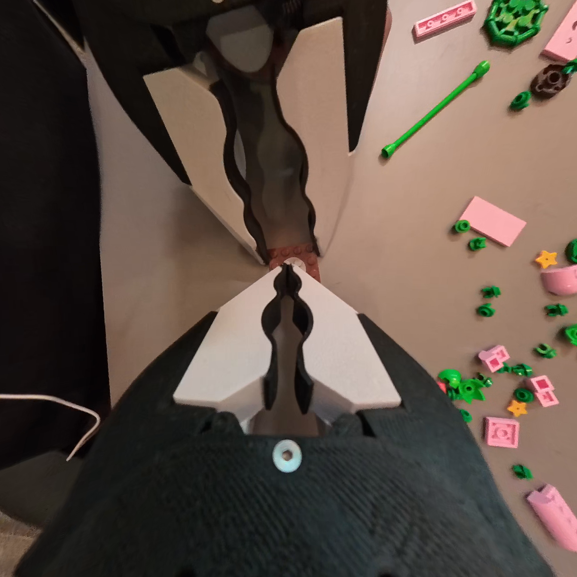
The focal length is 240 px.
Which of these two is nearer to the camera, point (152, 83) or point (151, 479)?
point (151, 479)

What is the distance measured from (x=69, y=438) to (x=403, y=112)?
0.343 m

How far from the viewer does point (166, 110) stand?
0.094 metres

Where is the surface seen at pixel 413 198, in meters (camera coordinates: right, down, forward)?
(0.077, -0.055, 0.150)

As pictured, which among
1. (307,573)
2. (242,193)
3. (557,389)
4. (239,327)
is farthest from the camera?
(557,389)

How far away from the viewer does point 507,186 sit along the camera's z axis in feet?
0.465

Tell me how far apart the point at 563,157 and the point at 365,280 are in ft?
0.419

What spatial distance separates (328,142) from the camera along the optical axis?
0.101 meters

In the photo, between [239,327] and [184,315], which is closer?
[239,327]

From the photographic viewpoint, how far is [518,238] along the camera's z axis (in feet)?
0.468

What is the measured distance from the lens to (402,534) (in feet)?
0.132

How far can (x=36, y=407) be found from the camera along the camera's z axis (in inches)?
6.37

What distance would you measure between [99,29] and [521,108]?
0.202 meters

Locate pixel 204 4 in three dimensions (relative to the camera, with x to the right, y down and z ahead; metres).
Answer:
(-0.025, -0.084, 0.072)

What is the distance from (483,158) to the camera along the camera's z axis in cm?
14.3

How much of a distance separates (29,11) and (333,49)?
0.206 metres

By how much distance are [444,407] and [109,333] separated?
0.215 m

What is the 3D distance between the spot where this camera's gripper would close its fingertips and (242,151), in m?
0.084

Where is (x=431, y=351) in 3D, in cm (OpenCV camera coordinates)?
(9.1, 4.0, 15.3)

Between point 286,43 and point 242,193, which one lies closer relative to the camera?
point 286,43

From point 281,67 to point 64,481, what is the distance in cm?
41.2

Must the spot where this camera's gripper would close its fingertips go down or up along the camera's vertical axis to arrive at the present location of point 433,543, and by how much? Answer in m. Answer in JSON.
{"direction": "down", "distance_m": 0.056}

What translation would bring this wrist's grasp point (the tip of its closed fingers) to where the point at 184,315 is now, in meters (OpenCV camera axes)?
(-0.076, 0.034, 0.023)

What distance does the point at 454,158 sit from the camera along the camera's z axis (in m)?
0.145

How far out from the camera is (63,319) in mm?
167

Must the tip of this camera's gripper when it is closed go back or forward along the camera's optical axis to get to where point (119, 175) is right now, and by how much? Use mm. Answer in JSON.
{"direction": "forward", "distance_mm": 23}

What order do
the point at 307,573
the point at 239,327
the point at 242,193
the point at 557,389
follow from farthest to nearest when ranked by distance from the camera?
the point at 557,389
the point at 242,193
the point at 239,327
the point at 307,573
